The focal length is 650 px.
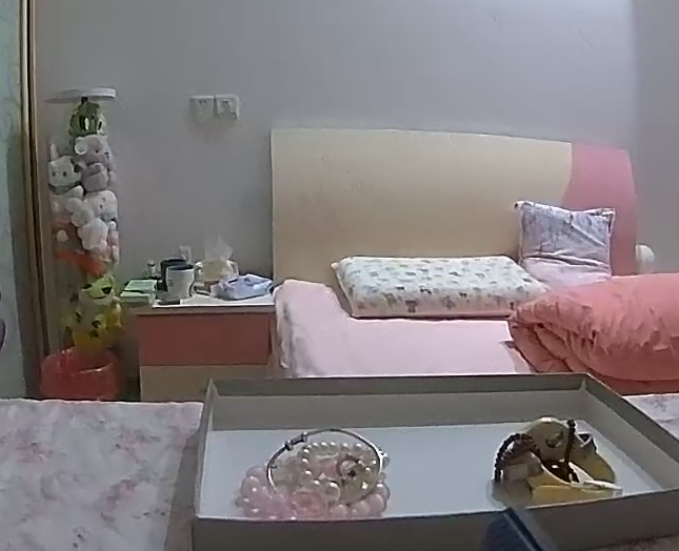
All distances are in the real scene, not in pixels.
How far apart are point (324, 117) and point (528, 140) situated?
0.796 meters

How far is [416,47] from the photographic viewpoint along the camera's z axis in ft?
7.750

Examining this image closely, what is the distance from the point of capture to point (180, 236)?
92.20 inches

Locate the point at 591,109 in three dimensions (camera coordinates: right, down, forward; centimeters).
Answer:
(106.4, -69.5, 250.0)

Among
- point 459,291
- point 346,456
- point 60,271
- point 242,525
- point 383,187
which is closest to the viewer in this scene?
point 242,525

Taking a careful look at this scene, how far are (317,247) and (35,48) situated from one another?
1306mm

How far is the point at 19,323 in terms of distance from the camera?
2.051 m

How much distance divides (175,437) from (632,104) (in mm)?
2637

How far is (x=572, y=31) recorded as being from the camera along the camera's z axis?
244.0cm

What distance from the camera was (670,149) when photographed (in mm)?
2579

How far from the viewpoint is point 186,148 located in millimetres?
2297

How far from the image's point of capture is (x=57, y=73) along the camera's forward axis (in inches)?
85.57

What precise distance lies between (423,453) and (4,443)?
0.314 m

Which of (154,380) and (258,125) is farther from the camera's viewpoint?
(258,125)

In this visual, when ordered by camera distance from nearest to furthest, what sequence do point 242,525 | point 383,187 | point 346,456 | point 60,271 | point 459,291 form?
point 242,525, point 346,456, point 459,291, point 60,271, point 383,187

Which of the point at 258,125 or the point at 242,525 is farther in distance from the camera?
the point at 258,125

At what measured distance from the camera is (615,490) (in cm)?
35.7

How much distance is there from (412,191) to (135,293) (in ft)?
3.460

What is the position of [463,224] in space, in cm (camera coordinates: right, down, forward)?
(46.9, -19.4, 240.1)

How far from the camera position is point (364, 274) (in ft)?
6.908

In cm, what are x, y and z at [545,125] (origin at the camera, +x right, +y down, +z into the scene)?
(84.4, -60.7, 247.9)

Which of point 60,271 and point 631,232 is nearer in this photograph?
point 60,271

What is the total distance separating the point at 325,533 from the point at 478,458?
18.2cm
